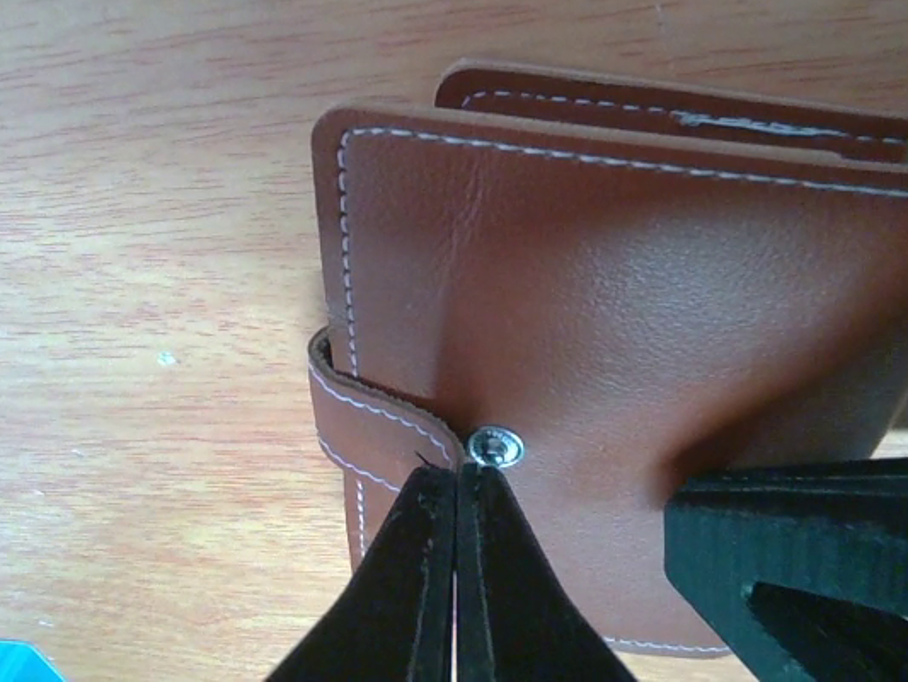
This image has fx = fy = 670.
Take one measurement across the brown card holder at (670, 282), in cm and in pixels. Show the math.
Real size: about 8.3 cm
Edges: (328, 322), (902, 403)
Size in pixels = sqrt((902 - 328)^2 + (403 - 322)^2) = 580 px
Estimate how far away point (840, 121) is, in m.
0.080
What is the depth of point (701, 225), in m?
0.078
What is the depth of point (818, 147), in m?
0.082
